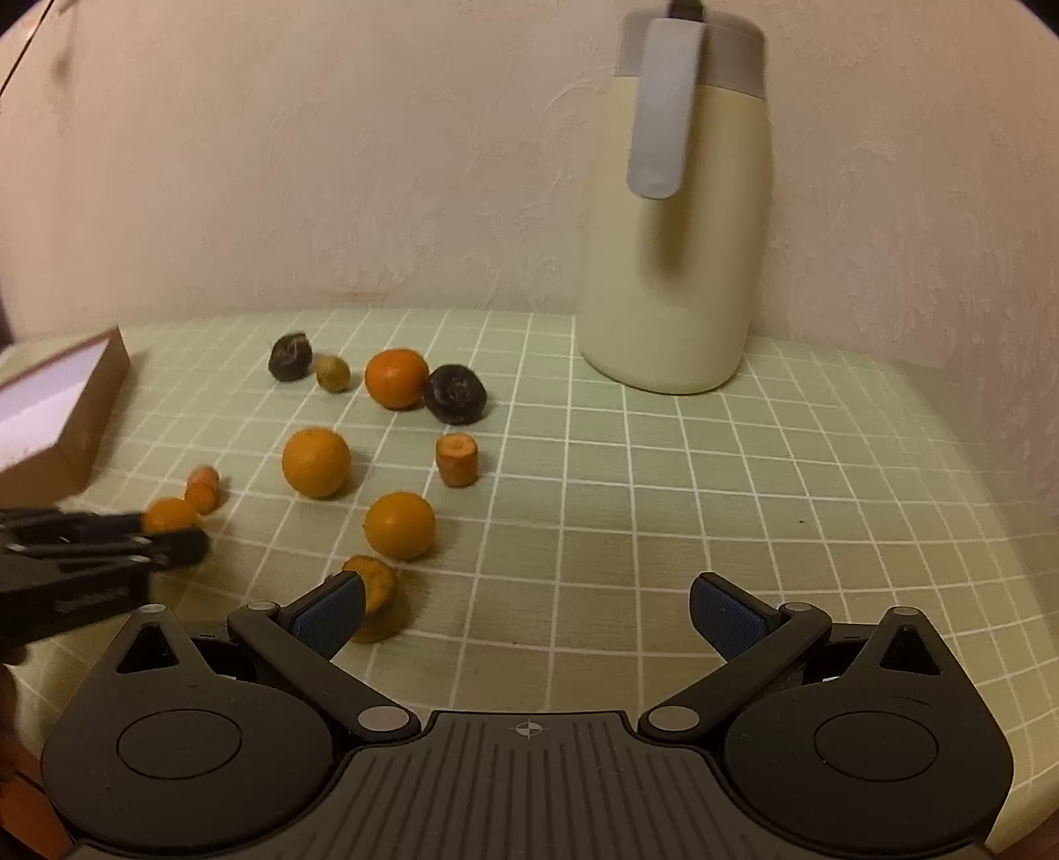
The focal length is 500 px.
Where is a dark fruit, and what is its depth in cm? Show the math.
Position in the image: (454, 392)
Edges: (423, 394), (486, 394)
Size in pixels = 486 - 423 = 63 px
True size ≈ 4.0 cm
Distance from the camera = focal length · true size / size in pixels = 500 · 4.0 / 63 = 31.7 cm
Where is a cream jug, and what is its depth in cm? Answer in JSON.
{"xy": [678, 144], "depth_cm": 19.8}
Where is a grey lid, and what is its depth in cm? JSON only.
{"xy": [722, 58], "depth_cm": 19.5}
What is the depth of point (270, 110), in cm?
33.7
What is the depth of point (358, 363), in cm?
37.4
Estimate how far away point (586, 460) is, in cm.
29.4
